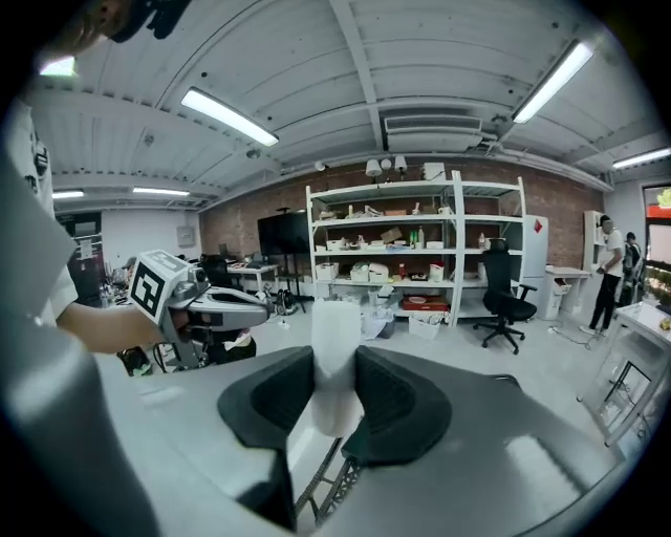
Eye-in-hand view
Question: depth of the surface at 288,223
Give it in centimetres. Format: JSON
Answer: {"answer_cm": 248.2}

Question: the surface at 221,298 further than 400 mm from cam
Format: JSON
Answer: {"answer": false}

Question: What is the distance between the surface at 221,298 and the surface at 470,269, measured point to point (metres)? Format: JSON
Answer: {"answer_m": 2.882}

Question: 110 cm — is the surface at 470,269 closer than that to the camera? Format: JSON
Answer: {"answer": false}

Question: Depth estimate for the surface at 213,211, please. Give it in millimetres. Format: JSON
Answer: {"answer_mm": 3733}

